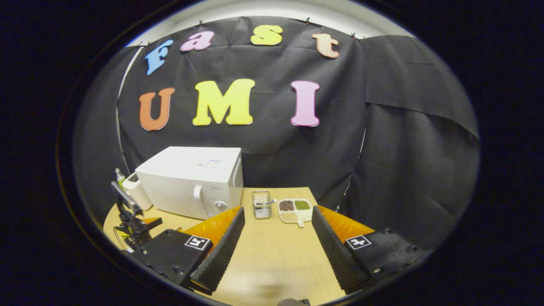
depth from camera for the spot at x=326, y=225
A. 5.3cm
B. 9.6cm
B.
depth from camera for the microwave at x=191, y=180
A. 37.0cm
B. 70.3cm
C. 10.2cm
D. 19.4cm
A.
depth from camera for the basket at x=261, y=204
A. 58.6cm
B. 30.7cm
A.
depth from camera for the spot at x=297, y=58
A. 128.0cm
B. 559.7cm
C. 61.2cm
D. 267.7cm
C.
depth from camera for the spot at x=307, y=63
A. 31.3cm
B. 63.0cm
B.
